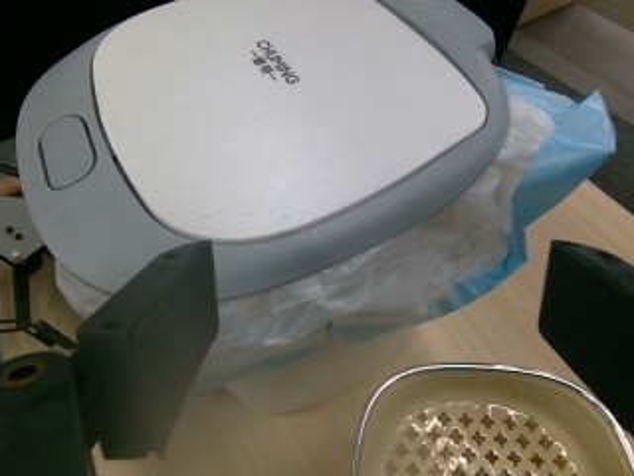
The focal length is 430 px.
Distance from camera to the bowl at (496, 427): does it exceed 51 centimetres?
Nope.

Compute the norm of the vector from the bowl at (496, 427) to the lid at (258, 118). Roughly is fine.
About 21 centimetres.

How far away from the viewer does the lid at (258, 118) sit? Roughly is fine.
About 17 centimetres.

